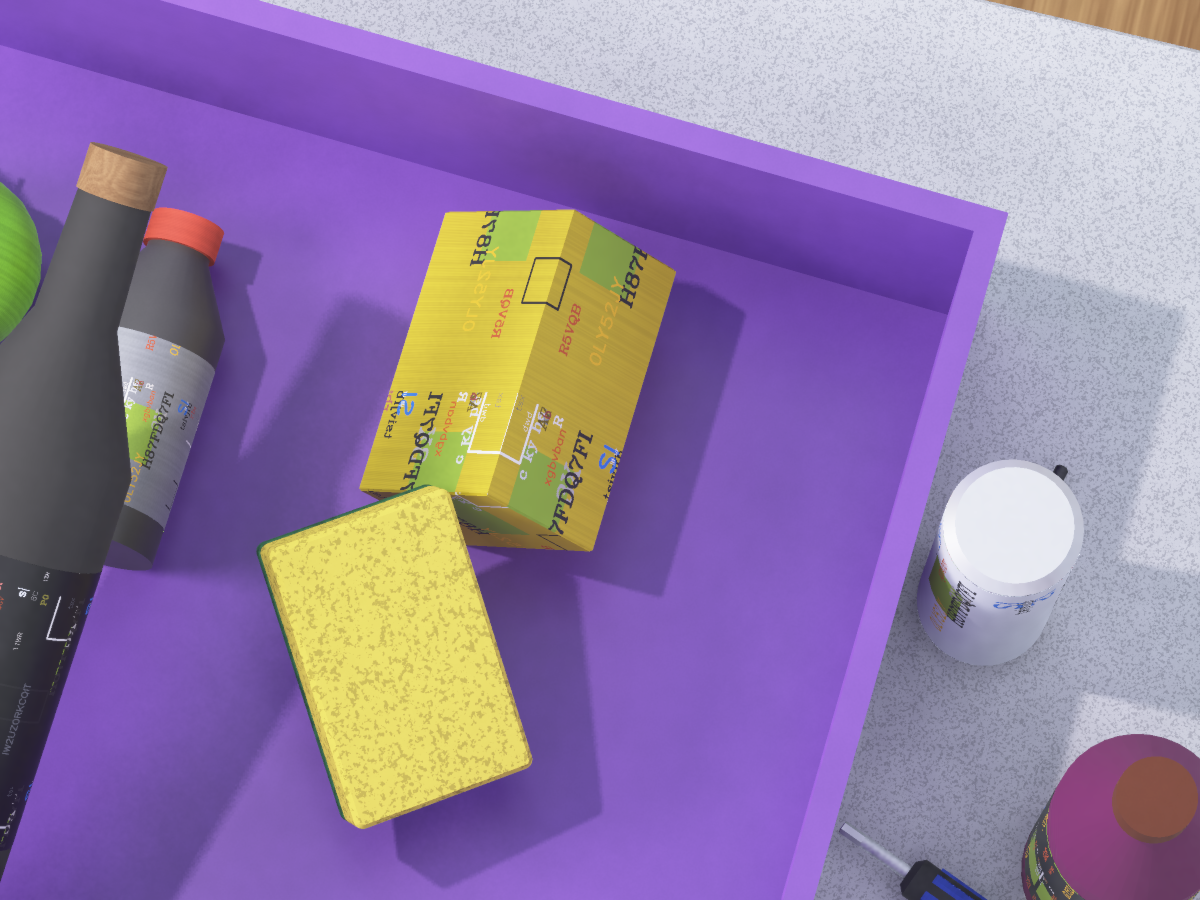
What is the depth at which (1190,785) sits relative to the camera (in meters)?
1.841

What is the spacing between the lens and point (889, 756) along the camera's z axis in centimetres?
200.9

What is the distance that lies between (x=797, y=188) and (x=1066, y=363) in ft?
0.540

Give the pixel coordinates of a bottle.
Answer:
(1119, 826)

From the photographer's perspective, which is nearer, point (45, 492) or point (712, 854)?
point (45, 492)

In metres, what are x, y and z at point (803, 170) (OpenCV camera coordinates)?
(0.078, -0.108, 1.943)

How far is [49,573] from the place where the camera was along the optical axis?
1852 millimetres

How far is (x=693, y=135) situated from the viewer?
1.946 metres

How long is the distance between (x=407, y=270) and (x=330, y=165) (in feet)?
0.180

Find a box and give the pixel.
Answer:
(521, 375)

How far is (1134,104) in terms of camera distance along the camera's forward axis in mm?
2079

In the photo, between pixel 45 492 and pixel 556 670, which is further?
pixel 556 670

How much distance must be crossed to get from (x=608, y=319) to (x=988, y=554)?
187 millimetres

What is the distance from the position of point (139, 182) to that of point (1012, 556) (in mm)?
354

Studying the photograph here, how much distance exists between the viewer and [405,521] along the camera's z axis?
192.5 cm

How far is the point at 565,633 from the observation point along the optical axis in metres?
2.016

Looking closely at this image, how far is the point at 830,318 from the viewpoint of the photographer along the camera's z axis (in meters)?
2.050

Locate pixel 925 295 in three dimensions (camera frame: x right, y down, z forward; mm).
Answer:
(131, -62, 2035)
